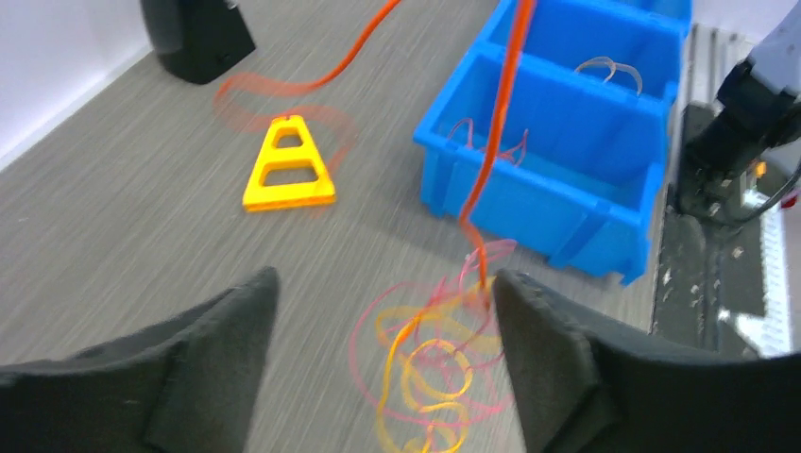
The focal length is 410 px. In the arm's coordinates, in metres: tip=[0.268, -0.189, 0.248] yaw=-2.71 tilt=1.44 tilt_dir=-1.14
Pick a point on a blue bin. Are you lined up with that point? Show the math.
Blue bin: at (569, 203)
Going straight down, the gripper lands at: (386, 397)
Offset right in the image ≈ 0.150 m
Offset up in the image ≈ 0.136 m
Image right, in the arm's axes = (cos(yaw), sin(yaw)) = (cos(-2.71), sin(-2.71)) = (-0.908, -0.418)
Image up, in the arm's axes = (-sin(yaw), cos(yaw)) = (0.418, -0.908)
Move = offset right × image right + offset up × image up = 0.150 × (-0.908, -0.418) + 0.136 × (0.418, -0.908) = (-0.079, -0.186) m
New position = tip + move = (0.268, -0.189) + (-0.079, -0.186) = (0.189, -0.375) m
Length of the move = √((-0.079)² + (-0.186)²) = 0.202 m
Lined up (within 0.02 m)? 0.202 ≥ 0.02, so no
